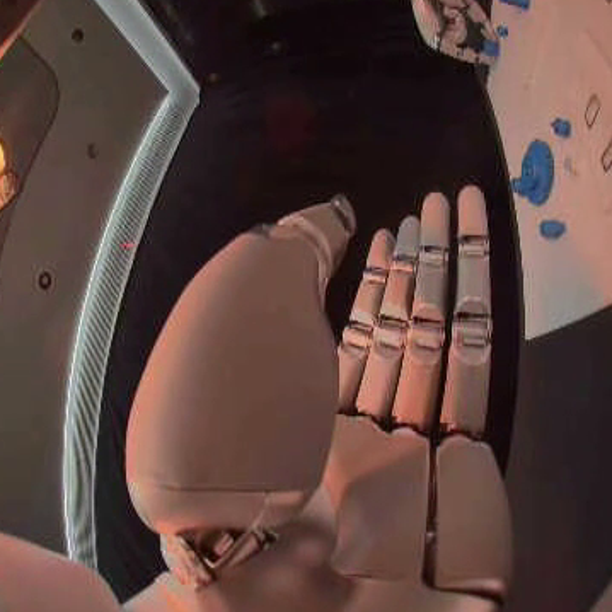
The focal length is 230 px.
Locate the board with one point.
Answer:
[611, 210]

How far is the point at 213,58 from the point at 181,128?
522 mm

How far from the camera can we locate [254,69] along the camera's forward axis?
3.821 ft

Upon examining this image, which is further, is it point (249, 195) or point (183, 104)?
point (183, 104)

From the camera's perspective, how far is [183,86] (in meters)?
1.342

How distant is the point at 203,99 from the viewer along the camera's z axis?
1.348m

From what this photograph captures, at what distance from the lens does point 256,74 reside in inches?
44.75

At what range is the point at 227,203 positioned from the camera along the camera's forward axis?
92.4 centimetres

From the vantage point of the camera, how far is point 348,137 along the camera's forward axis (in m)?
0.767

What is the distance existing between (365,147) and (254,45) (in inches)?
47.45

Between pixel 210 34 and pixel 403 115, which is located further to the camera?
pixel 210 34

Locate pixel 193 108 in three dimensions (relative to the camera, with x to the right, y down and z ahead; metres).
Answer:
(-0.918, -1.251, 1.411)

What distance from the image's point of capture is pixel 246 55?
3.941ft

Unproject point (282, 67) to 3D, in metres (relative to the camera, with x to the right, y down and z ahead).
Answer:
(-0.148, -1.134, 1.049)

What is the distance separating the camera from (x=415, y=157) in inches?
25.47

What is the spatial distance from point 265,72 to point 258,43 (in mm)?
276

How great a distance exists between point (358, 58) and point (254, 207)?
2.658ft

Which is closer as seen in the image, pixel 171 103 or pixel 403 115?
pixel 403 115
